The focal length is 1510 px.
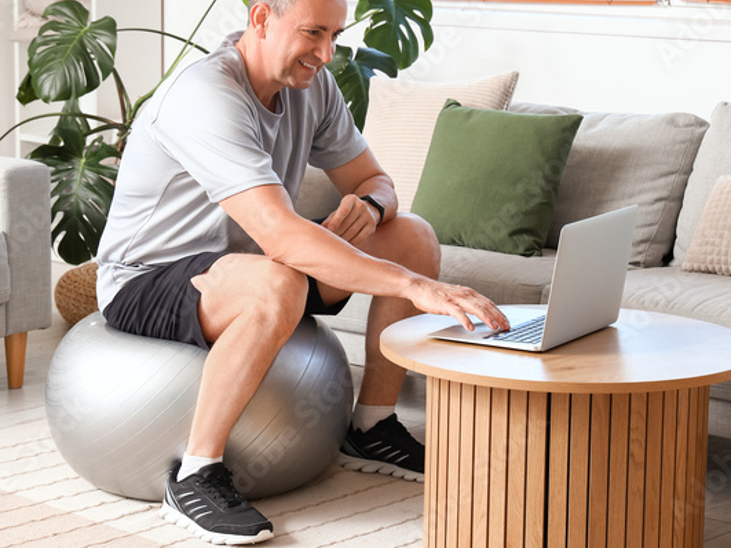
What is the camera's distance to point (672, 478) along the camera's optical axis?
2.64 metres

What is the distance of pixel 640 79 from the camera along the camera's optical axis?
458cm

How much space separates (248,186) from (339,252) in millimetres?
221

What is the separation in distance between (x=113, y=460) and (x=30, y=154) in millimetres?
1791

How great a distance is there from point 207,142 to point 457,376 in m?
0.75

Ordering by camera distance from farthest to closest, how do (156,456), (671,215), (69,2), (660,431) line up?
(69,2)
(671,215)
(156,456)
(660,431)

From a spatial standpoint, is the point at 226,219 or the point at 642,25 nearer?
the point at 226,219

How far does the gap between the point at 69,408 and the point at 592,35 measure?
2.29m

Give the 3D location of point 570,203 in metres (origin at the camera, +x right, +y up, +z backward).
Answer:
(0.54, 0.19, -3.98)

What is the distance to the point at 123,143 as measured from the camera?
4.85 metres

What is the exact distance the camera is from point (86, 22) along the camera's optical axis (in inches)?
184

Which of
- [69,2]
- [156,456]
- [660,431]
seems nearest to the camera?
[660,431]

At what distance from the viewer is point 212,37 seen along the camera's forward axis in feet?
18.6

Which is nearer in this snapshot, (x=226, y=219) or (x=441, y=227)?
(x=226, y=219)

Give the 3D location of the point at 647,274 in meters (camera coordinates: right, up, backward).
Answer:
(0.68, 0.00, -3.64)

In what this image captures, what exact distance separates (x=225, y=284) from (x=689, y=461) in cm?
97

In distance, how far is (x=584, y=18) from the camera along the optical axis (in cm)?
469

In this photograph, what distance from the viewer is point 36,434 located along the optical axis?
367cm

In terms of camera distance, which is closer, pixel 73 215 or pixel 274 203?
pixel 274 203

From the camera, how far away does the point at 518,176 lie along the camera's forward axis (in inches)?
152

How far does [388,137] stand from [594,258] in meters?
1.69

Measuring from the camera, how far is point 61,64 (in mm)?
4538

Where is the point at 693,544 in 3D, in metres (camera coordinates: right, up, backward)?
(0.59, -0.49, -2.72)
